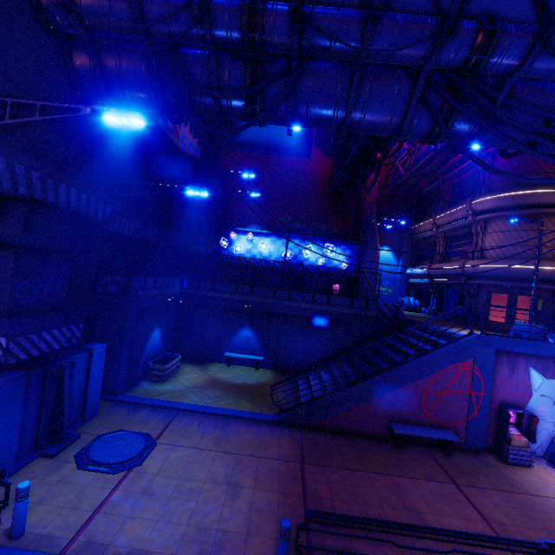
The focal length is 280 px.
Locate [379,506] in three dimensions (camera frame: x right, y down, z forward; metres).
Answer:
(2.82, 6.34, 7.67)

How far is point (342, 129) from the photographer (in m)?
7.59

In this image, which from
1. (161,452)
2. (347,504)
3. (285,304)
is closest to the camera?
(347,504)

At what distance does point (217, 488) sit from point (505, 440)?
11.0 m

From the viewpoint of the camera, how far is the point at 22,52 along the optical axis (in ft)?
19.9

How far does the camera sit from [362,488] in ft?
27.2

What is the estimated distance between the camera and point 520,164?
18453mm

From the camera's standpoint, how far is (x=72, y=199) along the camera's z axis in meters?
8.36

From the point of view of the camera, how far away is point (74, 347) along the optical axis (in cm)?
962

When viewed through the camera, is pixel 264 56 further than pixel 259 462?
No

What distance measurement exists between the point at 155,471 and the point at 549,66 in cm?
1404

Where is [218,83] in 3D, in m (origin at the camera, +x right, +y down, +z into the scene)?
(-1.51, -4.99, 7.15)

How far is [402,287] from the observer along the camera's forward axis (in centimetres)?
3003

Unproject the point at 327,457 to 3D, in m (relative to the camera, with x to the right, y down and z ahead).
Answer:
(1.73, 6.23, 9.60)

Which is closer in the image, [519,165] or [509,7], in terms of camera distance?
[509,7]

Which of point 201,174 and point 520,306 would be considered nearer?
point 201,174

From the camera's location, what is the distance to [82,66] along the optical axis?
7.21 metres

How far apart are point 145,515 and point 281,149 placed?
25.9 meters

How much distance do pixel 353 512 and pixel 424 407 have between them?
18.6 feet

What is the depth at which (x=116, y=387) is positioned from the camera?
11828mm

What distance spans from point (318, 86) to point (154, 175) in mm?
10087

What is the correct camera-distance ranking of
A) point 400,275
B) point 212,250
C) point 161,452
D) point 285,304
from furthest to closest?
point 400,275, point 212,250, point 285,304, point 161,452

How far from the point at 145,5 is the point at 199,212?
1323 centimetres
